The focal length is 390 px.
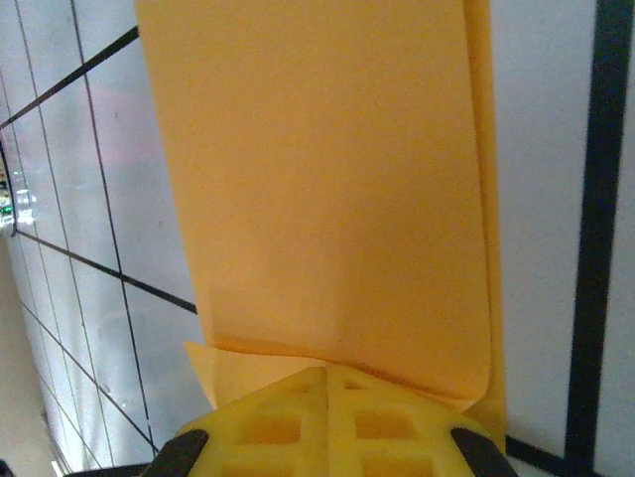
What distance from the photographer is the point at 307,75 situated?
8.3cm

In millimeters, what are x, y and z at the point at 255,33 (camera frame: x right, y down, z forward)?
(-14, -49, 92)

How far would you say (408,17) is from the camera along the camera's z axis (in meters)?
0.07

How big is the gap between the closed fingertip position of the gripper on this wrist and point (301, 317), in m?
0.02

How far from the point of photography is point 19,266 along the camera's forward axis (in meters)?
0.45

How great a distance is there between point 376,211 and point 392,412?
3.8 centimetres

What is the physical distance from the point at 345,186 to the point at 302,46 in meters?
0.03

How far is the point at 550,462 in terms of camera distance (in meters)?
0.07

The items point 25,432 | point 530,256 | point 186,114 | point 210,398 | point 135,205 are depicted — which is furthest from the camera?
point 25,432

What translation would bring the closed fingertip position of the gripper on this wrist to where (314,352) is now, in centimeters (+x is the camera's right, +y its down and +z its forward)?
(-0.3, -0.7, 0.7)

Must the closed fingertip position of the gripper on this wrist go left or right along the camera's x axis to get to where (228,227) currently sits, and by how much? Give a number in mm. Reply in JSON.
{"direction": "left", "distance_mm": 28}

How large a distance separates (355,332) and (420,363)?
0.054 feet

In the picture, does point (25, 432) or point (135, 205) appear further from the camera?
point (25, 432)

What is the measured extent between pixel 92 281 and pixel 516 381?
246mm

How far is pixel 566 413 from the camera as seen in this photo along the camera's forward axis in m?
0.06

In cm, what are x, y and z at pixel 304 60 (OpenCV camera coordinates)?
(-0.3, -3.9, 8.3)

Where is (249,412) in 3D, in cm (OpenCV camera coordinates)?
(-1.2, 3.1, 7.0)

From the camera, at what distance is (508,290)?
64 millimetres

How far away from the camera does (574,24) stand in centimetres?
5.1

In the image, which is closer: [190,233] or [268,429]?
[268,429]

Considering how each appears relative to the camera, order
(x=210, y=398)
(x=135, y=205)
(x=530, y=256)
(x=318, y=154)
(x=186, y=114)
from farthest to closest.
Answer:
(x=135, y=205) > (x=210, y=398) > (x=186, y=114) > (x=318, y=154) > (x=530, y=256)

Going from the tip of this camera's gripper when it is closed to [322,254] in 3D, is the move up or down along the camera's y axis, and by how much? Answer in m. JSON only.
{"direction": "up", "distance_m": 0.032}

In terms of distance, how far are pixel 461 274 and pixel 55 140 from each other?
0.26 m

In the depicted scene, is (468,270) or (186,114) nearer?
(468,270)

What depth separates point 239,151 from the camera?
104 mm

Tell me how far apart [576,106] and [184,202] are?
111 mm

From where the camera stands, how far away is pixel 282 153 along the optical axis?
0.09m
